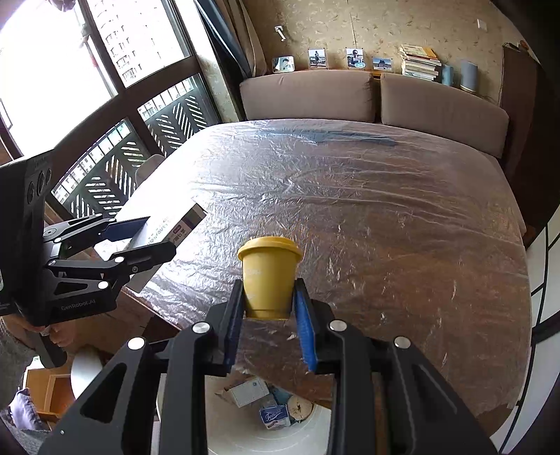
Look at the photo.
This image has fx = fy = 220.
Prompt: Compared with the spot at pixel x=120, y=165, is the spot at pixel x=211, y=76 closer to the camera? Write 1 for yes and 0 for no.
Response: 0

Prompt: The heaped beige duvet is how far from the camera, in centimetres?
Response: no heaped beige duvet visible

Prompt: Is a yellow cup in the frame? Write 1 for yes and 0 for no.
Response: 1

